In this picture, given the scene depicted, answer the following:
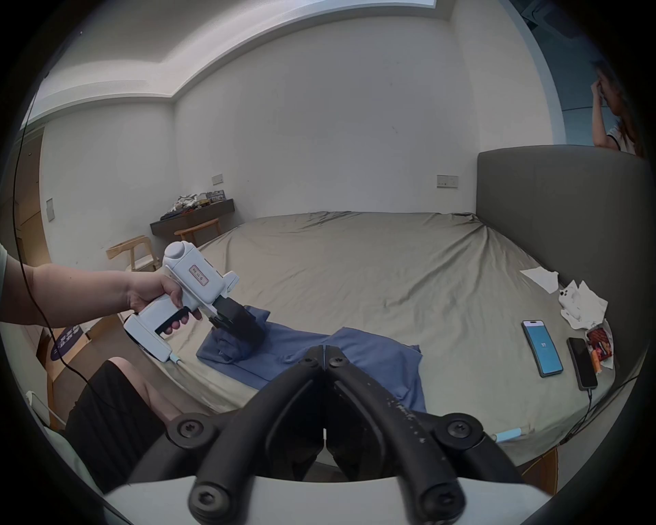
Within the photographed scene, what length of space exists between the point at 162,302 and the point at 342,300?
410mm

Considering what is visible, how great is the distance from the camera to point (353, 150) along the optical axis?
1319mm

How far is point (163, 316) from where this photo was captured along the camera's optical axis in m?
0.225

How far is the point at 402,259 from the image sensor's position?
0.685 meters

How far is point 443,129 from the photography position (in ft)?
3.402

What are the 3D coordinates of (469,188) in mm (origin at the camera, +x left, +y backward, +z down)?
(-1089, -1161, -569)

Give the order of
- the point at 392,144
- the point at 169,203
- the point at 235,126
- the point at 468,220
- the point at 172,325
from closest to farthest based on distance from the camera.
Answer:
the point at 172,325 → the point at 468,220 → the point at 392,144 → the point at 235,126 → the point at 169,203

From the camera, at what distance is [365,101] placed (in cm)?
111.3

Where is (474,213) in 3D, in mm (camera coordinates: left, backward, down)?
(-1153, -1221, -391)

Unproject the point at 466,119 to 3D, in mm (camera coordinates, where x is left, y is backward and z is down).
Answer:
(-1032, -930, -1072)

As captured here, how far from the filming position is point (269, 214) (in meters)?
1.776

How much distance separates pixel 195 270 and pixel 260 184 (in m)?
1.638

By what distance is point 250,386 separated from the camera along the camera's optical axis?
286 millimetres

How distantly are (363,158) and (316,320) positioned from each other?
1.318 meters

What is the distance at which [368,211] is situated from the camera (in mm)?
1499

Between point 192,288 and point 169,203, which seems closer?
point 192,288

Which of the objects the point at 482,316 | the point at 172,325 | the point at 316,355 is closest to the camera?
the point at 316,355

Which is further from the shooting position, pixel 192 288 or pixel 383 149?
pixel 383 149

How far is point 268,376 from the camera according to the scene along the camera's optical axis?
29.7 cm

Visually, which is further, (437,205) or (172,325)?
(437,205)

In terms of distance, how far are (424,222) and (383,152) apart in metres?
0.622

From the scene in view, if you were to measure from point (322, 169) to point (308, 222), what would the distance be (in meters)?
0.492

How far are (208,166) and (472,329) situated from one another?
97.36 inches
